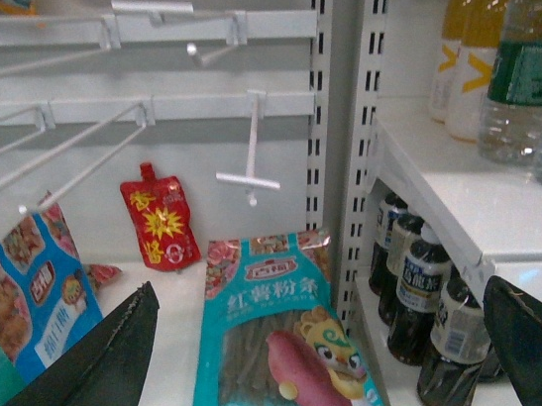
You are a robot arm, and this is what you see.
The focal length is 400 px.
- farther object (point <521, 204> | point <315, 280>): point <315, 280>
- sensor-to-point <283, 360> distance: 422 millimeters
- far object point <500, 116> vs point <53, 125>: point <53, 125>
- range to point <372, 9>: 504 millimeters
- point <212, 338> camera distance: 490 millimeters
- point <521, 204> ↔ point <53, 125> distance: 536 millimeters
